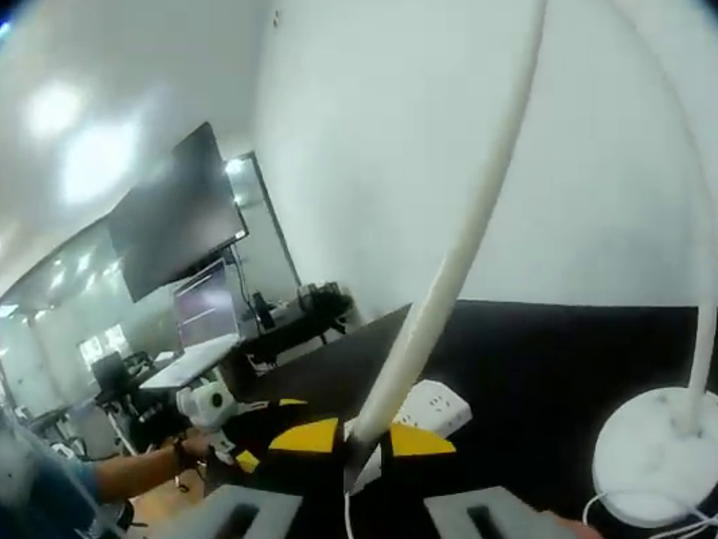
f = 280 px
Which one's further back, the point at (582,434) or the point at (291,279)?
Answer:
The point at (291,279) is more distant.
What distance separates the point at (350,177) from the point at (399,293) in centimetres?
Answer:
It's about 49.2cm.
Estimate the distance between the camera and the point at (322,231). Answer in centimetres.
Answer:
161.5cm, roughly.
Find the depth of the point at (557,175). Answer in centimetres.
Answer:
Roughly 39.4cm.
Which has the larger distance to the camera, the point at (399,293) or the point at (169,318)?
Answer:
The point at (169,318) is the farther one.
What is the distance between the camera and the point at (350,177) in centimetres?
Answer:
It's roughly 108.9cm from the lens.
